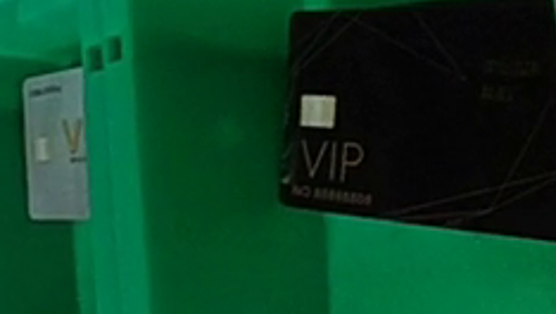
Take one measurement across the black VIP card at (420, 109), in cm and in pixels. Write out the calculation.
True size ≈ 5.5 cm
Edge pixels: (409, 5), (433, 225)
Size in the image = √((433 - 409)² + (225 - 5)²) = 221 px
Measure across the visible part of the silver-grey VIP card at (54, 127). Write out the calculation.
True size ≈ 5.3 cm
Edge pixels: (52, 75), (60, 220)
Size in the image = √((60 - 52)² + (220 - 75)²) = 145 px
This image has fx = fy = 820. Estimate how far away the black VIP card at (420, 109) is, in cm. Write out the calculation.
Depth = focal length × true size / size in the image = 820 × 5.5 / 221 = 20.4 cm
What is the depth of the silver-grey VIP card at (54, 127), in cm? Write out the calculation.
Depth = focal length × true size / size in the image = 820 × 5.3 / 145 = 30.0 cm
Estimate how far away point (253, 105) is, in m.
0.23
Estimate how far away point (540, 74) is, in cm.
17.5
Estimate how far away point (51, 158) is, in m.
0.30
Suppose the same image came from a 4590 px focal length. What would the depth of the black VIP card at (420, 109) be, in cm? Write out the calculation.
Depth = focal length × true size / size in the image = 4590 × 5.5 / 221 = 114.2 cm
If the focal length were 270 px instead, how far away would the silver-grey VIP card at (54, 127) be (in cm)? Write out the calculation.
Depth = focal length × true size / size in the image = 270 × 5.3 / 145 = 9.9 cm
